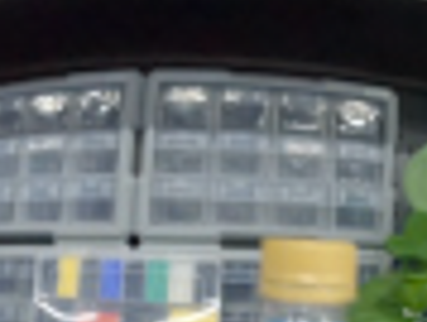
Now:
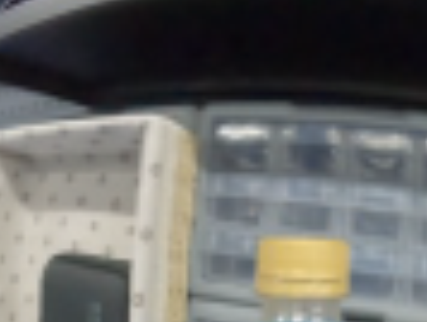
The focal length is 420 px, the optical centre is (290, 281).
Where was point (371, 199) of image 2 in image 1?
[41, 145]
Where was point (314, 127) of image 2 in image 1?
[9, 99]
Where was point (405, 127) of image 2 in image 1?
[66, 85]
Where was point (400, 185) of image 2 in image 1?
[62, 130]
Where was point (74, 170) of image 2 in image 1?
out of view
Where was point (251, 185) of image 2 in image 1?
out of view
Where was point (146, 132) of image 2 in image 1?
out of view
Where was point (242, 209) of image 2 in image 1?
out of view
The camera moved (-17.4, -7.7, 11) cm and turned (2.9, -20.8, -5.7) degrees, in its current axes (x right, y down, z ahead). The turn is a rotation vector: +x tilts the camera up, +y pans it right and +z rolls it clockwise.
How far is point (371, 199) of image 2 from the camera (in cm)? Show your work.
Same point in image 1: (41, 145)
Lens distortion: too large to triangulate
Depth ≈ 35.6 cm
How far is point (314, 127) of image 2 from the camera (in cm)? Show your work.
Same point in image 1: (9, 99)
Lens distortion: too large to triangulate
Depth ≈ 35.7 cm
